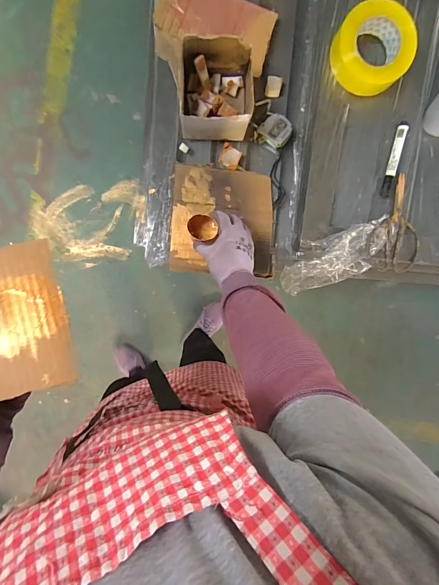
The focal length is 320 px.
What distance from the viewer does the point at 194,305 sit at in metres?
1.305

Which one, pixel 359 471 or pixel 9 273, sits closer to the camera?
pixel 359 471

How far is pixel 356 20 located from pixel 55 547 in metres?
0.762

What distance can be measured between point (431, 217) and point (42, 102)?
1392 millimetres

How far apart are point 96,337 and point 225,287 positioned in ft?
3.058

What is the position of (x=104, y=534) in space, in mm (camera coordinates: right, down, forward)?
(-75, 156, 206)

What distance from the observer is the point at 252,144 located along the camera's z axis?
690 mm

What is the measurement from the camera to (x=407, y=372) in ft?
4.778

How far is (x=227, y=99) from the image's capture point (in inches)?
26.29

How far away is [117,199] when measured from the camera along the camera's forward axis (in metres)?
1.277

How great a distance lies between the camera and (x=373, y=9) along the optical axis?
0.520 m

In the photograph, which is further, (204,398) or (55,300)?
(204,398)

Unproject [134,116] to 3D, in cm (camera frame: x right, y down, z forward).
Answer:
(-32.8, -67.7, 124.0)

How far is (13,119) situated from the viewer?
125.0 centimetres

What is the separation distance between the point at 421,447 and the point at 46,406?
5.563 feet

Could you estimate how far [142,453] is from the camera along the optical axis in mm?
252

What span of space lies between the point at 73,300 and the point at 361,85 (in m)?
1.162

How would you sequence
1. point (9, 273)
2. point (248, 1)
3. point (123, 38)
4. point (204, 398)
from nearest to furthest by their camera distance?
point (9, 273)
point (204, 398)
point (248, 1)
point (123, 38)

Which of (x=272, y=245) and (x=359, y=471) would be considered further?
(x=272, y=245)

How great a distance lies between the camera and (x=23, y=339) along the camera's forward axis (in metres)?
0.326

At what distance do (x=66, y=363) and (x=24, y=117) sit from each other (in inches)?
52.42

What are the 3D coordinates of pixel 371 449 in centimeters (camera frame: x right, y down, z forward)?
(10.7, 11.0, 22.7)

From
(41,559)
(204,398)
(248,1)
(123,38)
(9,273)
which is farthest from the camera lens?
(123,38)
